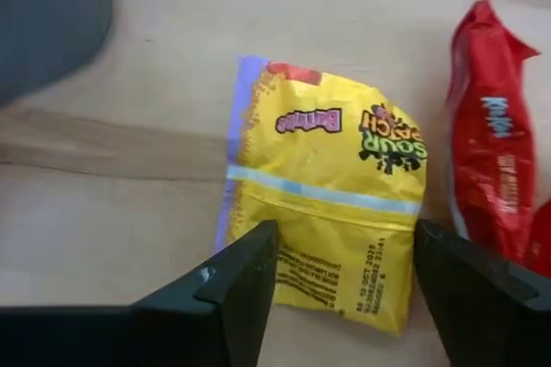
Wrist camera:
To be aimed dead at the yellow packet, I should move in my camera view up.
